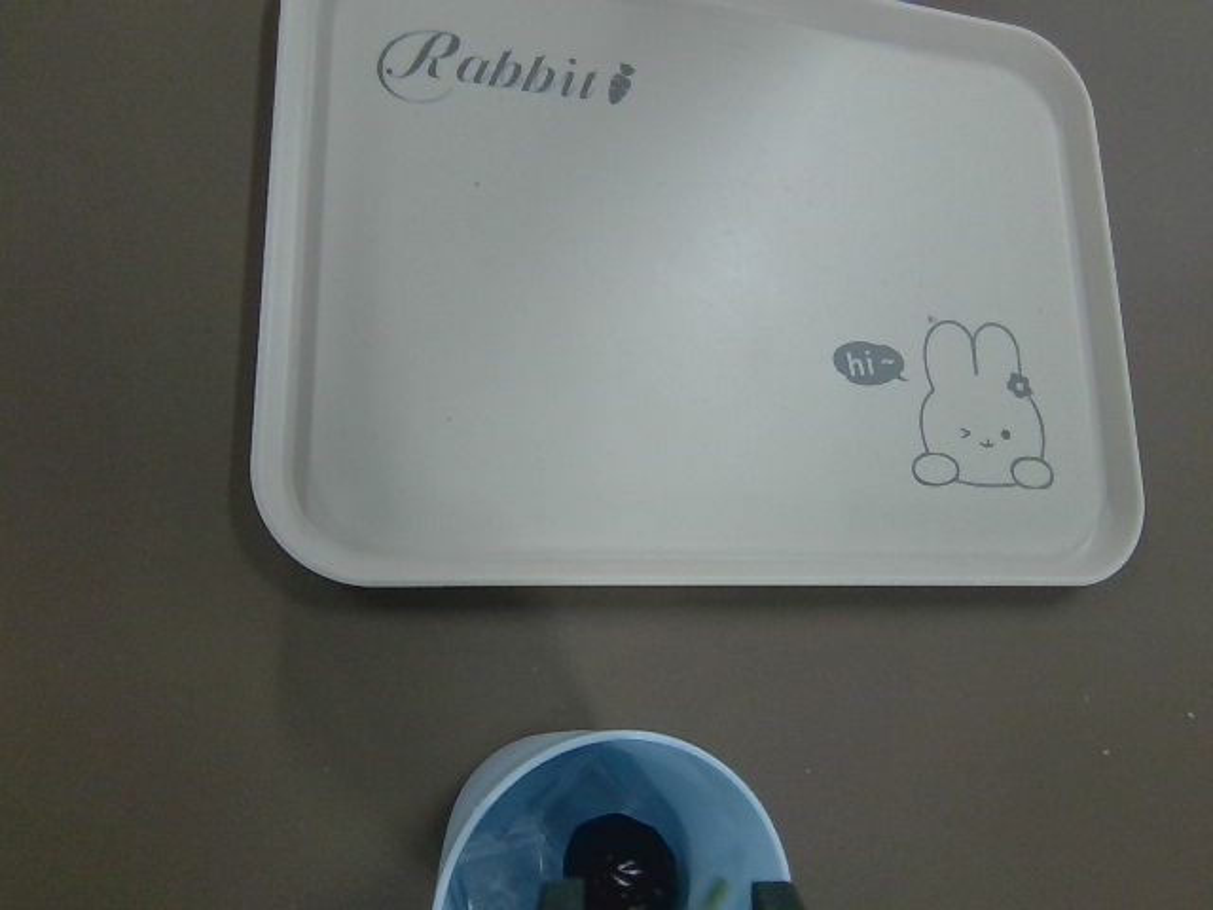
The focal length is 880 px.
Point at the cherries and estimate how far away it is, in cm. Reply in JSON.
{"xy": [626, 861], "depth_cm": 23.5}
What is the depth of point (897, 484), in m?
0.310
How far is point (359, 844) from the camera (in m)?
0.244
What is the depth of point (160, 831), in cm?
23.1
